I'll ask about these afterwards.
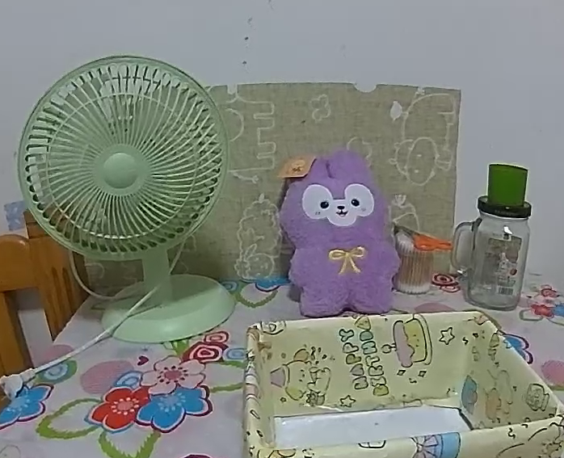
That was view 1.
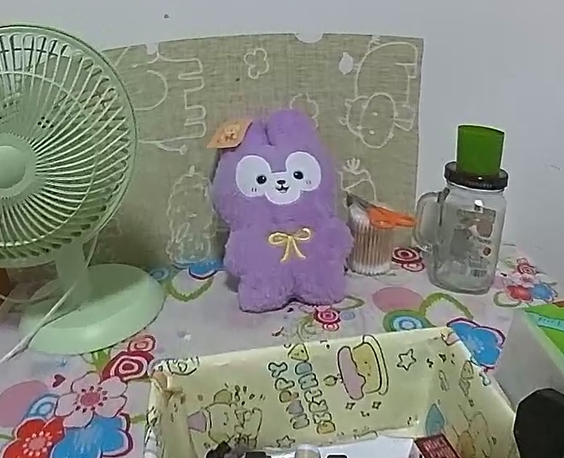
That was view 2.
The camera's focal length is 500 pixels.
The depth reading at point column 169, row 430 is 10.1 inches.
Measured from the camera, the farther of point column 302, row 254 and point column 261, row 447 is point column 302, row 254.
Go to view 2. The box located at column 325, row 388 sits 12.1 inches from the camera.
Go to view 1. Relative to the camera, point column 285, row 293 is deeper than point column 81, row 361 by 6.4 inches.
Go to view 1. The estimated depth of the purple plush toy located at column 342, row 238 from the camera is 23.9 inches.
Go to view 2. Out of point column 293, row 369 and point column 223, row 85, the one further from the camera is point column 223, row 85.
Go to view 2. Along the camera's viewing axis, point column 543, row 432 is 3.5 inches out.
